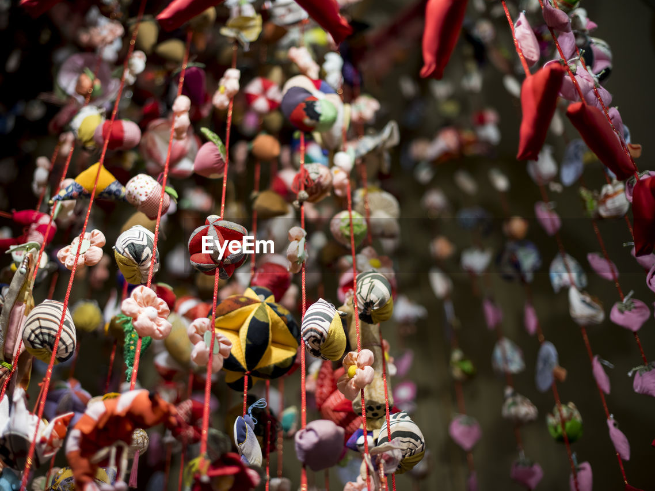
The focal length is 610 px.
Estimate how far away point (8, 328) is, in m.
0.486
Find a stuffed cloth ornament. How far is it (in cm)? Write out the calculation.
Position in the image: (256, 336)
Edges: (248, 288), (263, 378)
Size in pixels = √((263 - 248)² + (378 - 288)²) = 91 px
Real size ≈ 7.8 cm
Distance from the camera = focal length × real size / size in pixels = 610 × 7.8 / 91 = 52.3 cm
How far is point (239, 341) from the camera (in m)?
0.516
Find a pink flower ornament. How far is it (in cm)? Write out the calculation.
Position in the image: (147, 313)
Edges: (132, 291), (165, 337)
Size in pixels = √((165 - 132)² + (337 - 291)²) = 57 px
Real size ≈ 4.1 cm
Distance from the camera = focal length × real size / size in pixels = 610 × 4.1 / 57 = 43.9 cm
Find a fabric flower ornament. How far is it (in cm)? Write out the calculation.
Position in the image: (203, 344)
Edges: (193, 320), (221, 368)
Size in pixels = √((221 - 193)² + (368 - 320)²) = 56 px
Real size ≈ 4.2 cm
Distance from the camera = focal length × real size / size in pixels = 610 × 4.2 / 56 = 45.8 cm
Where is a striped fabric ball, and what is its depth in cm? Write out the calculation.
Position in the image: (48, 332)
Edges: (41, 302), (60, 362)
Size in pixels = √((60 - 41)² + (362 - 302)²) = 63 px
Real size ≈ 4.8 cm
Distance from the camera = focal length × real size / size in pixels = 610 × 4.8 / 63 = 46.5 cm
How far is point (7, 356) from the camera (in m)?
0.484
